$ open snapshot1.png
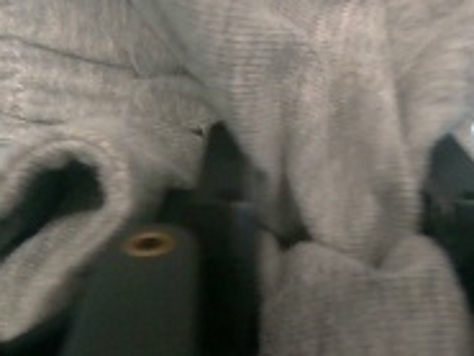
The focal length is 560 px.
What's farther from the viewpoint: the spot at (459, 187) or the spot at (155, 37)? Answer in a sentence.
The farther one is the spot at (155, 37).
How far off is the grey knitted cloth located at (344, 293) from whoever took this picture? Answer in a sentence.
It's about 7.9 cm away.
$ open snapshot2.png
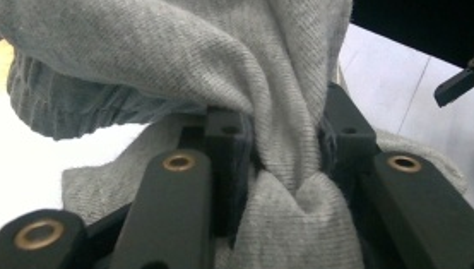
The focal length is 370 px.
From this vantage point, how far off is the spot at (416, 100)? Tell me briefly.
47.3 cm.
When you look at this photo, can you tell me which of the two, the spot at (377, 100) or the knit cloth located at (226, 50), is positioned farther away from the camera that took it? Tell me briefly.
Looks like the spot at (377, 100).
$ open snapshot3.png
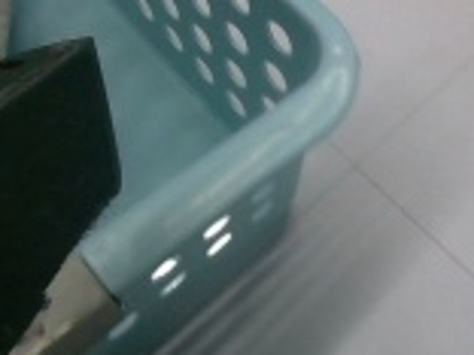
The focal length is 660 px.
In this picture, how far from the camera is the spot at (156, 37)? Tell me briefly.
22.0 cm, roughly.
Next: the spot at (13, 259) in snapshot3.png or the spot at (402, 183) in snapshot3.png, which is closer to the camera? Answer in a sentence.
The spot at (13, 259) in snapshot3.png is closer to the camera.
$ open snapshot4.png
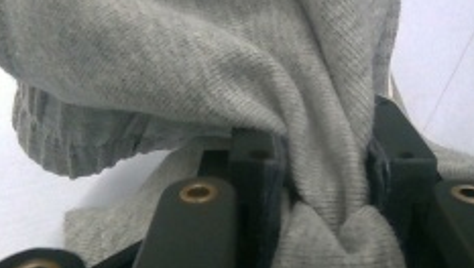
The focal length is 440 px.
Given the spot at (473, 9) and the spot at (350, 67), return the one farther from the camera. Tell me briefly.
The spot at (473, 9).
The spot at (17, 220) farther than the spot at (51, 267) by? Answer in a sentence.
The spot at (17, 220) sits 15.7 cm further back.
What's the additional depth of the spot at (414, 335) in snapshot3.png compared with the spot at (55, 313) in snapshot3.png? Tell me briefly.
Roughly 8.4 cm farther from the camera.
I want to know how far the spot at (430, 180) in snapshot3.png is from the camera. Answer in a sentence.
The camera is 20.6 cm from the spot at (430, 180) in snapshot3.png.
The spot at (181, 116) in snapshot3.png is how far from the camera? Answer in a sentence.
I'd say 21.9 cm.
